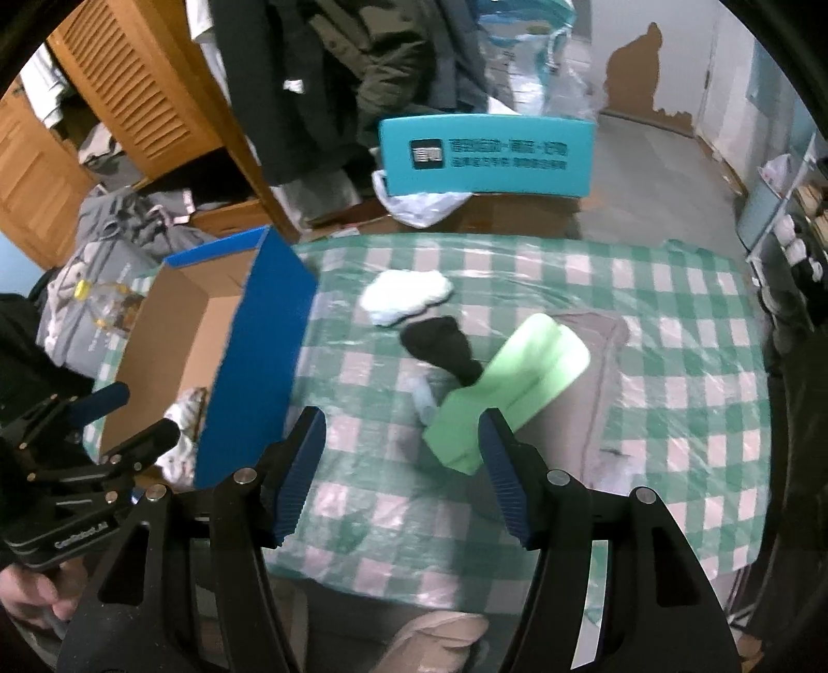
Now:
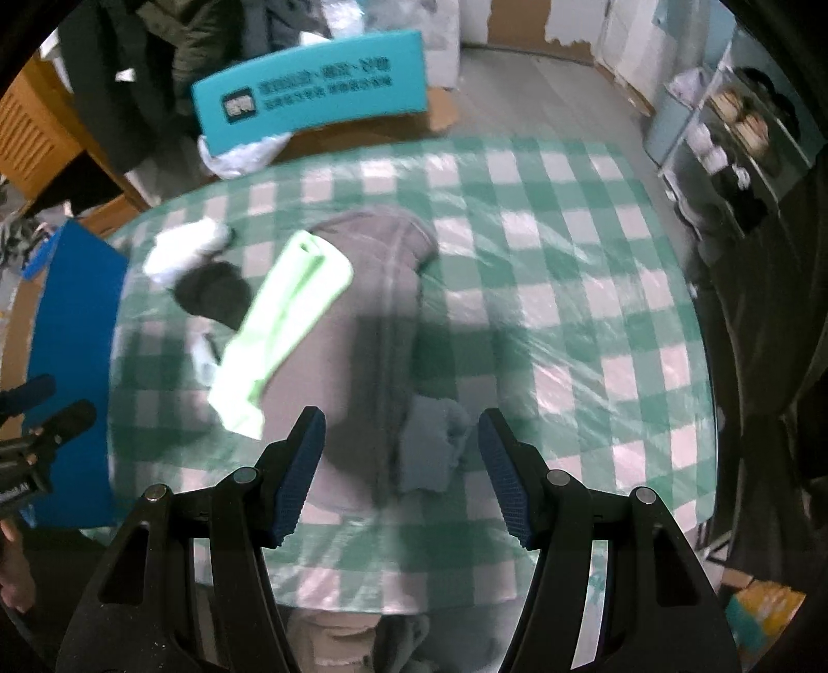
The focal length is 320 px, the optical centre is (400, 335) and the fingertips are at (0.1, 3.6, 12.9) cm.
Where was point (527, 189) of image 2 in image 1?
[677, 299]
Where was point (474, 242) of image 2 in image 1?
[641, 338]
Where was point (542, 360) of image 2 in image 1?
[674, 433]
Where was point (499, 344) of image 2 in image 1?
[650, 419]
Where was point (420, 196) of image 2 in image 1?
[608, 295]
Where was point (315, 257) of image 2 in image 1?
[554, 338]
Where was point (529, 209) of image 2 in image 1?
[677, 316]
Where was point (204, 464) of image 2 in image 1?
[407, 492]
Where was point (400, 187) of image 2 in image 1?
[595, 284]
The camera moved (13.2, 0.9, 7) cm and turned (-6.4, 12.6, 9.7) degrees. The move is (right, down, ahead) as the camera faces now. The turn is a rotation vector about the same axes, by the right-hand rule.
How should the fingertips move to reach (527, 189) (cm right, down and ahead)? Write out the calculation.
Same point in image 1: (677, 299)
Lens distortion: too large to triangulate
Depth by eye ≈ 26.0 cm
Right of the camera ≈ 11.9 cm
Down from the camera ≈ -13.6 cm
From the fingertips = (right, down, depth) - fingertips = (11.9, -13.6, 26.0) - (0.1, 3.6, 12.9) = (11.8, -17.2, 13.1) cm
Between the fingers? no
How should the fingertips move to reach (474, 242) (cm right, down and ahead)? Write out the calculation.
Same point in image 1: (641, 338)
Lens distortion: too large to triangulate
Depth by eye ≈ 25.8 cm
Right of the camera ≈ 6.2 cm
Down from the camera ≈ -7.9 cm
From the fingertips = (right, down, depth) - fingertips = (6.2, -7.9, 25.8) - (0.1, 3.6, 12.9) = (6.1, -11.5, 12.9) cm
Between the fingers? no
